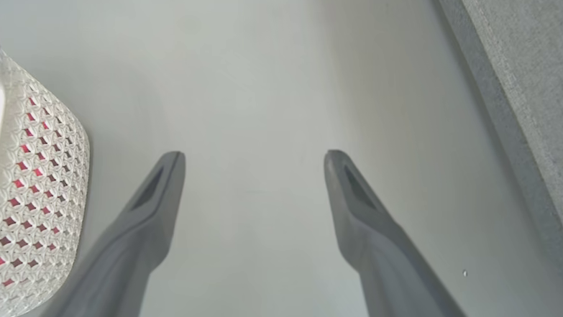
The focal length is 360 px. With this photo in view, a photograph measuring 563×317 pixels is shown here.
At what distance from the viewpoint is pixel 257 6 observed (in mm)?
395

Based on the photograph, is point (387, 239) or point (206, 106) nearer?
point (387, 239)

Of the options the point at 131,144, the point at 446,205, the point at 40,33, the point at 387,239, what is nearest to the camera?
the point at 387,239

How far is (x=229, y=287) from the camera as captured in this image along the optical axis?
0.303 meters

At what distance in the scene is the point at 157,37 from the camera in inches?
15.69

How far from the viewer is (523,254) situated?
0.282m

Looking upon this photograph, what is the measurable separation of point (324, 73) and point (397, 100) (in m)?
0.076

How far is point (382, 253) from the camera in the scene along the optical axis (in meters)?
0.080

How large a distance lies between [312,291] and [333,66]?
0.215m

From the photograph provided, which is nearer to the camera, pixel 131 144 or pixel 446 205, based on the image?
pixel 446 205

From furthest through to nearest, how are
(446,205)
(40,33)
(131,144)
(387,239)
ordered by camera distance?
(40,33) → (131,144) → (446,205) → (387,239)

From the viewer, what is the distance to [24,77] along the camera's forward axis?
0.268m

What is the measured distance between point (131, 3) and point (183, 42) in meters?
0.097

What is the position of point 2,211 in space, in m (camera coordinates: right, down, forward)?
(-0.187, 0.036, 0.227)

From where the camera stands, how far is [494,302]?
0.273 metres

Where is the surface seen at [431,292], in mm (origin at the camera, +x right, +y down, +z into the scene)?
(30, 26, 71)

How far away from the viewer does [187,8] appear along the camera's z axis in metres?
0.405

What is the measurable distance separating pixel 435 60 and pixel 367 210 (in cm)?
30.7

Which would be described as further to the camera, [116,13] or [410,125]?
[116,13]

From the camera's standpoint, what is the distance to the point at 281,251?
0.307 m

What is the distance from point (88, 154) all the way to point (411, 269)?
363 mm

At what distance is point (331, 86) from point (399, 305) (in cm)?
30.1

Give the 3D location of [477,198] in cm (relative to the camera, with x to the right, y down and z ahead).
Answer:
(16.4, 3.4, 30.1)
